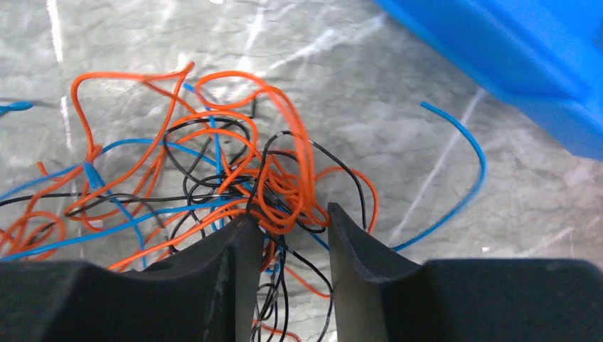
what depth is point x=334, y=275 at

Approx. 11.3 centimeters.

what depth is point x=348, y=34 at

Approx. 13.6 centimeters.

what depth is point x=125, y=100 at

Approx. 13.9 centimeters.

what depth is point x=352, y=100 at

Approx. 14.3 centimeters.

what depth is point x=514, y=33 at

Approx. 8.7 centimeters.

what depth is point x=92, y=223 at

Approx. 15.3 centimeters.

